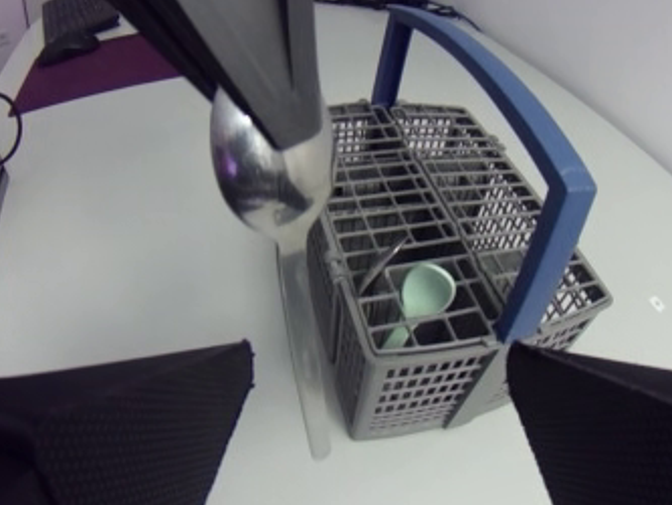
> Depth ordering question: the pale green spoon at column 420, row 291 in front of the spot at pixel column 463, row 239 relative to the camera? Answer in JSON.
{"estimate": true}
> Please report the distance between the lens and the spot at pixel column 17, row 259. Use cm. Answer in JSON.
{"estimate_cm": 37}
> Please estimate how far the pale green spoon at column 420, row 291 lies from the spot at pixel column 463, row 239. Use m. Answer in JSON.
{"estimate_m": 0.06}
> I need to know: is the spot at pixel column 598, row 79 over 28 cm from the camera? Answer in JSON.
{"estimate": true}
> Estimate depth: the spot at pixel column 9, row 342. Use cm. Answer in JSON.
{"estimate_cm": 31}
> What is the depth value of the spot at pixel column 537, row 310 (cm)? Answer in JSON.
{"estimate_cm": 19}
